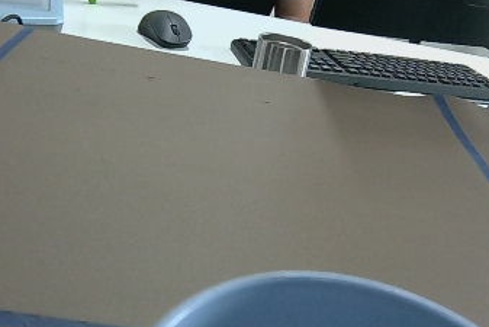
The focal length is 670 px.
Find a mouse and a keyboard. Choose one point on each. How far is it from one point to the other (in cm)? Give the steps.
Mouse: pixel (164, 28), depth ≈ 102.0 cm
Keyboard: pixel (380, 71), depth ≈ 104.9 cm
Gap in the image plane ≈ 34.0 cm
Depth gap = 104.9 - 102.0 = 2.9 cm
Straight-line distance = √(gap in the image plane² + depth gap²) = √(34.0² + 2.9²) = 34.1 cm
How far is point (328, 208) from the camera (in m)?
0.42
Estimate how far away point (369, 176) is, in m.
0.47
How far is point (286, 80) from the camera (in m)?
0.64
